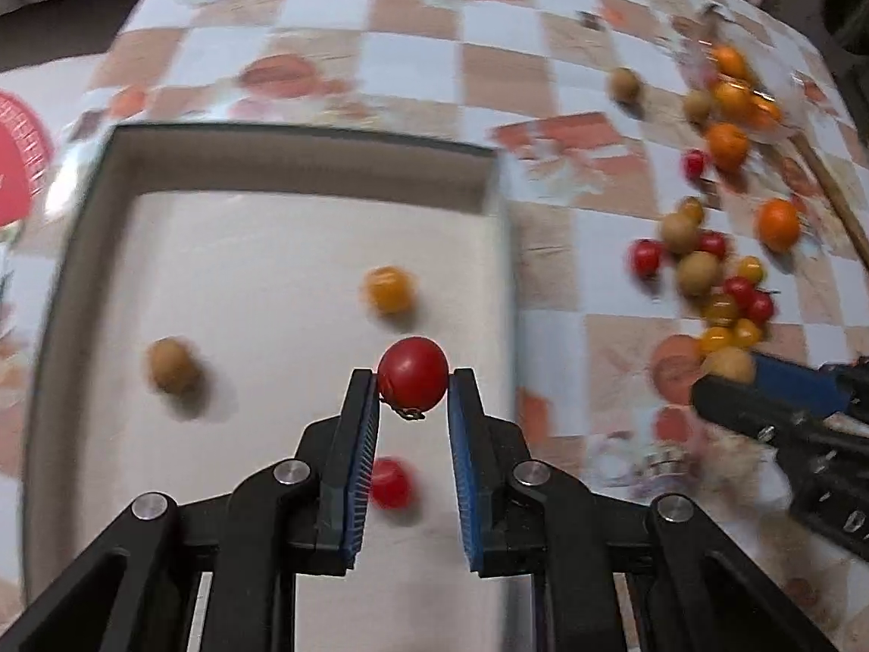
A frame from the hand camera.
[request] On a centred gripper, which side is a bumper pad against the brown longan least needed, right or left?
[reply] right
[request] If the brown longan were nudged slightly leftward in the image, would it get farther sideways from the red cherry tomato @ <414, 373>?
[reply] yes
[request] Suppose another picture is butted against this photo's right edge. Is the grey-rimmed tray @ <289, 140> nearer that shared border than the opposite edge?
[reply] no
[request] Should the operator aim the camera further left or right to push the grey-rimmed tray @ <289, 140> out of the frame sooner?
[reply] right
